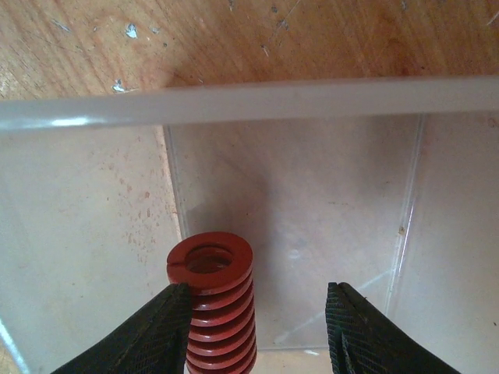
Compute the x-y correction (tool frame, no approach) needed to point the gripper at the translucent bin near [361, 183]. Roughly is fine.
Needs 4 centimeters to the right and 3 centimeters up to point at the translucent bin near [361, 183].
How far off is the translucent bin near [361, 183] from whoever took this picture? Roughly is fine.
Its depth is about 11 centimeters.
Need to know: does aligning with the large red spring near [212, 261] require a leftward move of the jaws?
yes
